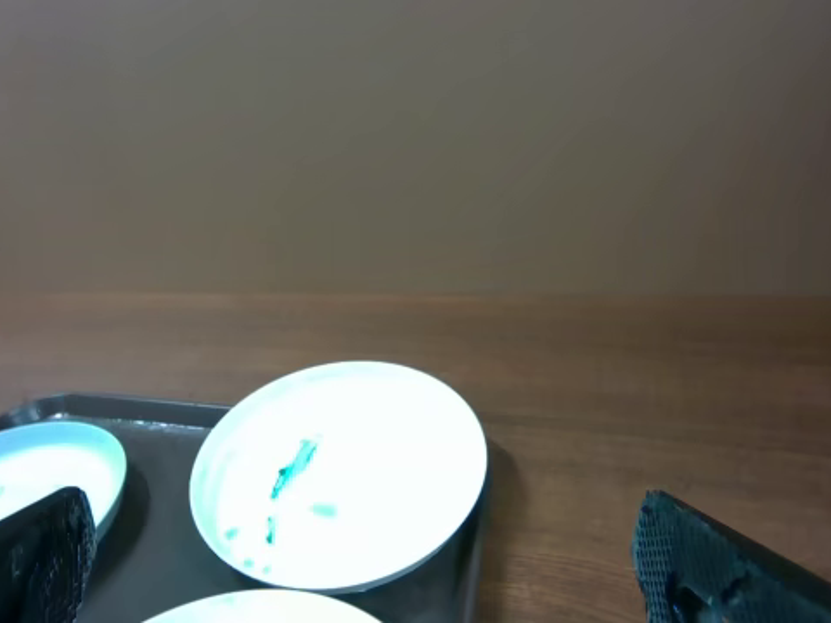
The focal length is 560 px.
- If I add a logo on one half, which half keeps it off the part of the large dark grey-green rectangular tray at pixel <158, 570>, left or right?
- Right
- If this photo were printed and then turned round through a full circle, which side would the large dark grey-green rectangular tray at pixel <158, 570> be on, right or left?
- Left
